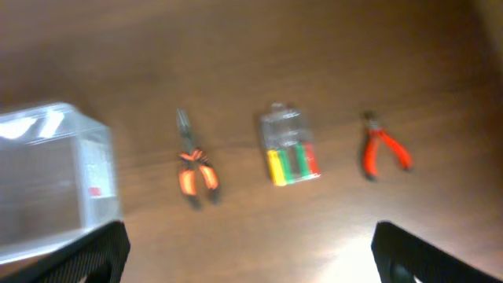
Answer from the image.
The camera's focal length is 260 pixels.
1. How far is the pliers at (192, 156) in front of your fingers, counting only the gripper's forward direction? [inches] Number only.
11.8
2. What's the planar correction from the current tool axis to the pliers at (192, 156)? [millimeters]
95 to the left and 126 down
